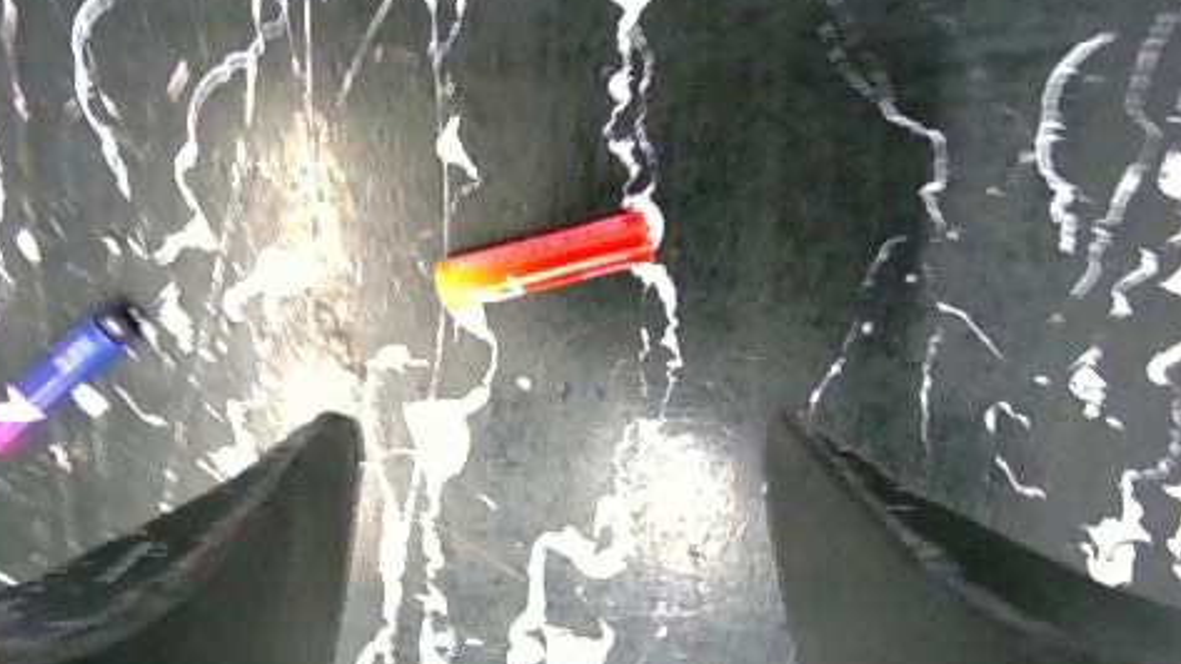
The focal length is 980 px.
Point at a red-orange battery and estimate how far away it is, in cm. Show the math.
Position in the image: (607, 245)
Opposite edges: (439, 289), (649, 235)
Apparent span = sqrt((649 - 439)**2 + (289 - 235)**2) = 217 px
True span ~ 4.4 cm
Depth = focal length * true span / apparent span = 980 * 4.4 / 217 = 19.9 cm
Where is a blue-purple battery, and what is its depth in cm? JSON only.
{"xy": [108, 328], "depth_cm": 20.4}
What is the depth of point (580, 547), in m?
0.217
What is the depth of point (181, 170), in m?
0.201
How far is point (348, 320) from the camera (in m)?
0.207
